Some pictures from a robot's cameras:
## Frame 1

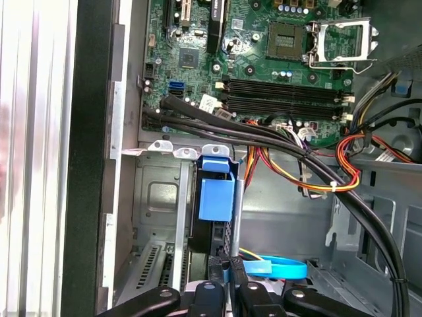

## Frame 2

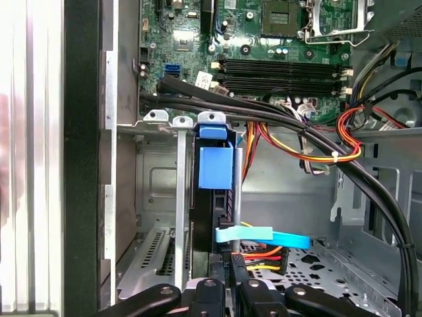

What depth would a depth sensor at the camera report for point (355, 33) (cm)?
About 28.7 cm
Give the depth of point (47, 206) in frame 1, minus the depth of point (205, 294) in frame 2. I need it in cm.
21.0 cm
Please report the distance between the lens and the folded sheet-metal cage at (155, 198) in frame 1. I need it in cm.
About 31.8 cm
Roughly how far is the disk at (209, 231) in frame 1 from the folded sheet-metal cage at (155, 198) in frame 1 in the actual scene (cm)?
About 16.2 cm
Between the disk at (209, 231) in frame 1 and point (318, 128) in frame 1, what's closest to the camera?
The disk at (209, 231) in frame 1
